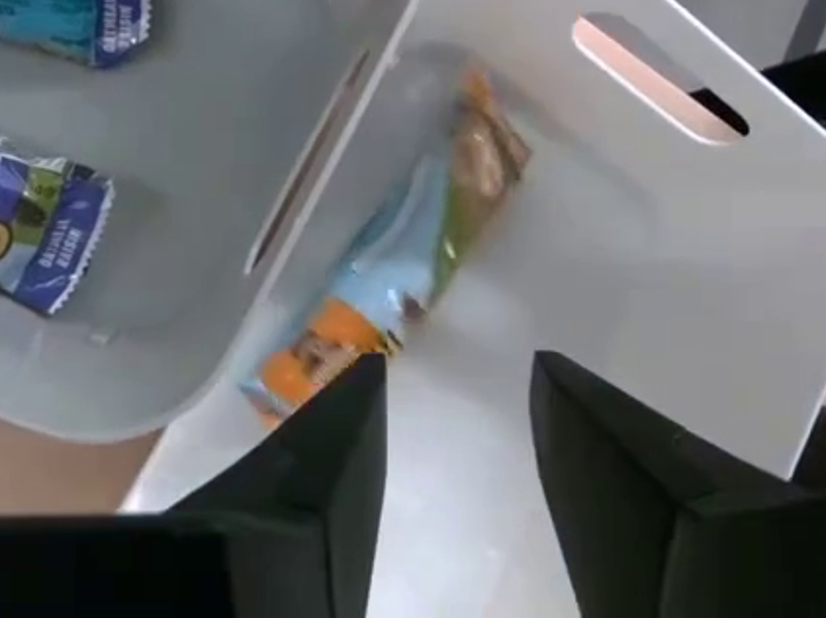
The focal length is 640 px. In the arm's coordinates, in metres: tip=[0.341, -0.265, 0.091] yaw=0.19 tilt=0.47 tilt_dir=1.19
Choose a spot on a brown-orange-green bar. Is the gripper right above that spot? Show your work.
Brown-orange-green bar: at (398, 266)
Going straight down, the gripper lands at: (371, 339)
Gap right in the image ≈ 0.008 m
Gap up in the image ≈ 0.021 m
Image right, in the arm's axes = (cos(yaw), sin(yaw)) = (cos(0.19), sin(0.19)) = (0.982, 0.189)
Image up, in the arm's axes = (-sin(yaw), cos(yaw)) = (-0.189, 0.982)
Move = gap right × image right + gap up × image up = 0.008 × (0.982, 0.189) + 0.021 × (-0.189, 0.982) = (0.004, 0.022) m
Goal = tip + move = (0.341, -0.265) + (0.004, 0.022) = (0.345, -0.243) m
Length of the move = √(0.004² + 0.022²) = 0.022 m
Lined up (within 0.02 m)? 0.022 ≥ 0.02, so no
